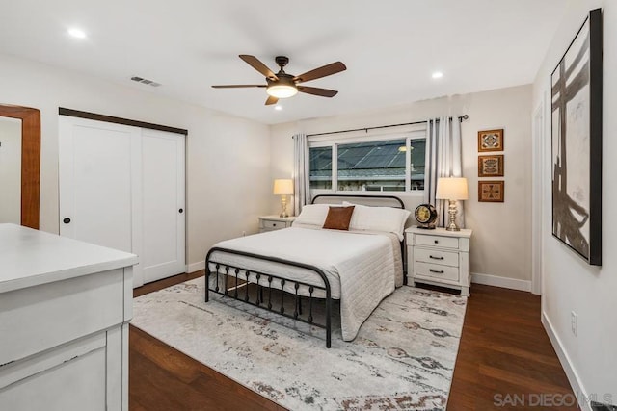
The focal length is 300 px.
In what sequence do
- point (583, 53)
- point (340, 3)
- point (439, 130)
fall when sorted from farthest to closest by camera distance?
1. point (439, 130)
2. point (340, 3)
3. point (583, 53)

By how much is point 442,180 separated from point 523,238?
1195mm

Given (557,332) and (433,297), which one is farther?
(433,297)

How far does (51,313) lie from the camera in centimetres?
78

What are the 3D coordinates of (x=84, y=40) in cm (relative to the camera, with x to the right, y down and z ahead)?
(-195, -144, 263)

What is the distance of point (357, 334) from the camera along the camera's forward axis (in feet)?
8.43

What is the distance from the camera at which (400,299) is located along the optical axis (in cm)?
343

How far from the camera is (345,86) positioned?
12.2ft

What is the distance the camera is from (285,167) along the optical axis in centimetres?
571

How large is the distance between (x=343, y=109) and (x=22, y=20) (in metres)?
3.66

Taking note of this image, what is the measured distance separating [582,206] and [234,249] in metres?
2.68

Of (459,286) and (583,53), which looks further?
(459,286)

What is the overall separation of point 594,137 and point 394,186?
321cm

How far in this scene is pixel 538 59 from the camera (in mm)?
2936

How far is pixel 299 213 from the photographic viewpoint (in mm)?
5387

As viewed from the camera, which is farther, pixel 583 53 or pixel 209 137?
pixel 209 137

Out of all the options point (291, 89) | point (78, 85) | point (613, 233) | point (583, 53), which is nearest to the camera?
point (613, 233)

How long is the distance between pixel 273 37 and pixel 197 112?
2.41 m

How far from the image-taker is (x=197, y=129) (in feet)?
14.9

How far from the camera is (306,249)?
2965 mm

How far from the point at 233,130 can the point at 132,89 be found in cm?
164

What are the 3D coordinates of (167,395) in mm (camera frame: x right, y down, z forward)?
(-880, 1183, 1880)

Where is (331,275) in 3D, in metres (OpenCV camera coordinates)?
(0.18, 0.57, 2.44)
